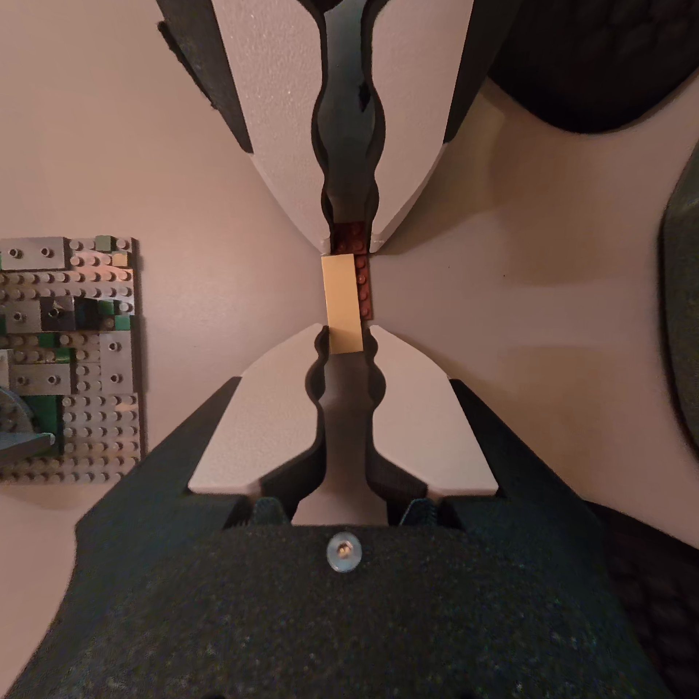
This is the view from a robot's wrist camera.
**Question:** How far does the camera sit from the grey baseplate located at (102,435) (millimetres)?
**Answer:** approximately 153 millimetres

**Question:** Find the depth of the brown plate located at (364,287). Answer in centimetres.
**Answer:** approximately 15.0 centimetres

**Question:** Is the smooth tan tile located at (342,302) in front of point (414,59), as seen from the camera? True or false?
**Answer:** false

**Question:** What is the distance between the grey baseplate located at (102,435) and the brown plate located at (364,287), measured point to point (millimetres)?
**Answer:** approximately 156 millimetres

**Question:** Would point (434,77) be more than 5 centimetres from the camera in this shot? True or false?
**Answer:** true

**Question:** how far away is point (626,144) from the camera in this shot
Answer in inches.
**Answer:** approximately 5.8 inches

